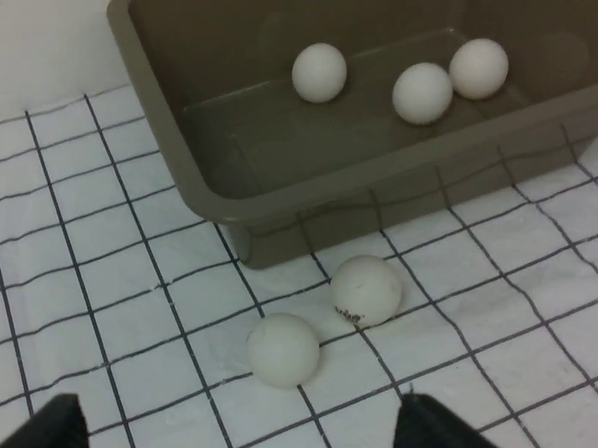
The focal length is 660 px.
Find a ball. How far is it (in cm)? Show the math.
Location: (319, 71)
Edge pixels: (319, 43), (319, 102)
Size in the image = 102 − 43 = 59 px
Physical size ≈ 4.1 cm
Depth = focal length × physical size ÷ size in the image = 660 × 4.1 ÷ 59 = 45.9 cm
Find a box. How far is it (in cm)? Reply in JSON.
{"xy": [207, 56], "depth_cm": 49.6}
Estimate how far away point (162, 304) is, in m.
0.41
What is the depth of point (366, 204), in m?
0.39
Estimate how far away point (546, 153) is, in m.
0.41
